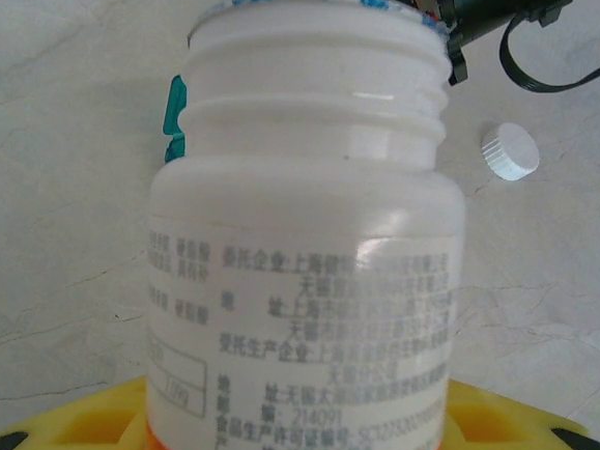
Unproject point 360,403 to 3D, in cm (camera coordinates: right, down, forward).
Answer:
(0.7, 2.2, 5.0)

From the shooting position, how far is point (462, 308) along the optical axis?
0.802ft

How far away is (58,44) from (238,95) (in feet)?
0.66

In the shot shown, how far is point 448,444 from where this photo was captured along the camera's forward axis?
0.06 meters

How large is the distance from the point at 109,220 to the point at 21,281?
4.2 centimetres

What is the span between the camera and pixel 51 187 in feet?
0.57

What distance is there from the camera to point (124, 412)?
6.7 cm

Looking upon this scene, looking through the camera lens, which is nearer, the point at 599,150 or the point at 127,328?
the point at 127,328

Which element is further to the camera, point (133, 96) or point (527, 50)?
point (527, 50)

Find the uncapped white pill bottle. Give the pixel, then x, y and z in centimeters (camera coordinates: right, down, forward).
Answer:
(305, 244), at (0.1, 0.2, 4.8)

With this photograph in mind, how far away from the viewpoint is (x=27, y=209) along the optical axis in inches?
6.55

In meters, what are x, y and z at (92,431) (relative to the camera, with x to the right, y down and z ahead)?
(-0.035, 0.035, 0.065)

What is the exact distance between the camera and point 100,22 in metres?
0.21

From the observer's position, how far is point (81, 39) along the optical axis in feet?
0.68

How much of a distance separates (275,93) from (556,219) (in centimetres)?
33.0

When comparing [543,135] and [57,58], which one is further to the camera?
[543,135]

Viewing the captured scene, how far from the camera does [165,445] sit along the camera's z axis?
56 mm

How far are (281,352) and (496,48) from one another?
1.333 ft
